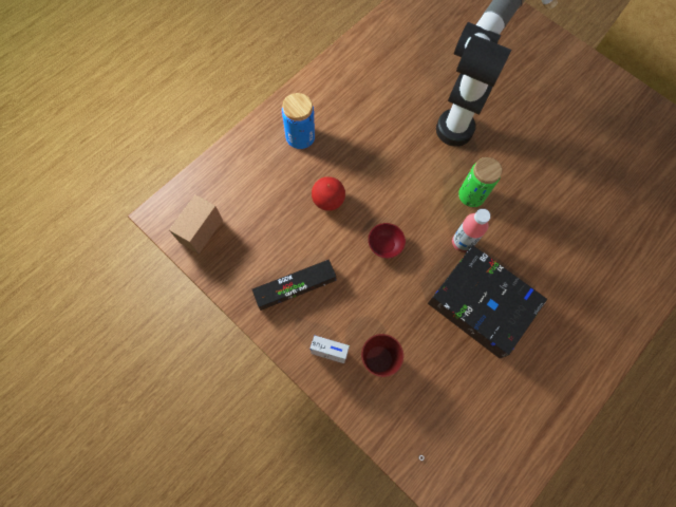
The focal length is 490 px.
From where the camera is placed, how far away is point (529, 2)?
7.628ft

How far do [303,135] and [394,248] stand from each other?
0.35m

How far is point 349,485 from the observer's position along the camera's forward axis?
5.386ft

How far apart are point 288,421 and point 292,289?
0.78 m

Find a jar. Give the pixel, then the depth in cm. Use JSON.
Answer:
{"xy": [480, 182], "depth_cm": 111.3}

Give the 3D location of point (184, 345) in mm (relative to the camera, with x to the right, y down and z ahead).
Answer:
(-553, 333, 1777)

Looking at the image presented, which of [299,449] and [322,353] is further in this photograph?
[299,449]

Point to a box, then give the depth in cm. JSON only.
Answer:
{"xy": [329, 349], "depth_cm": 102.6}

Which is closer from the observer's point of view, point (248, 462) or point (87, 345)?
point (248, 462)

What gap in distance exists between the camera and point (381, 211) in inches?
47.99

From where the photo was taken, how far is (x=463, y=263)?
111.3cm

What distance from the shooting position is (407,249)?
46.78 inches

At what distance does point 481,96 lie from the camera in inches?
43.58

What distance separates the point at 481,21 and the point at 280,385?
128.1 centimetres

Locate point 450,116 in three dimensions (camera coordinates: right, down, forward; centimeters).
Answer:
(27.9, -33.9, 122.5)

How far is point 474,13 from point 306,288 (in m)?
0.95

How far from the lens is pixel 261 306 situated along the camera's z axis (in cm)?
110.4

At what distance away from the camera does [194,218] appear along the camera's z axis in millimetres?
1112

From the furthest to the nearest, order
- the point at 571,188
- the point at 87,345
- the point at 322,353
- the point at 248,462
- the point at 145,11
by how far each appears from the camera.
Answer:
1. the point at 145,11
2. the point at 87,345
3. the point at 248,462
4. the point at 571,188
5. the point at 322,353
